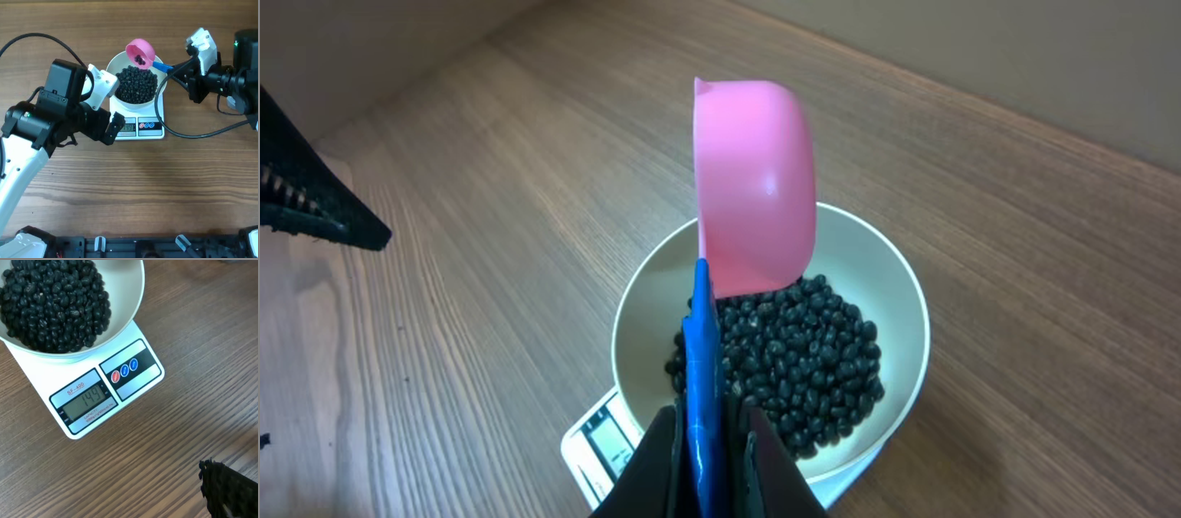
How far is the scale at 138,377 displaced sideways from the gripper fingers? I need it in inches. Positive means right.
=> 2.0
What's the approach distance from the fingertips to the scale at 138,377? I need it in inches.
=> 8.0
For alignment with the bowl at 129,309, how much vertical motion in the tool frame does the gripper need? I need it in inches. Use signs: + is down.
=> -1.7
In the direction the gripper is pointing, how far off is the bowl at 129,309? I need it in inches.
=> 6.8
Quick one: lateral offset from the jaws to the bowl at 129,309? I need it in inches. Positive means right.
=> 1.2
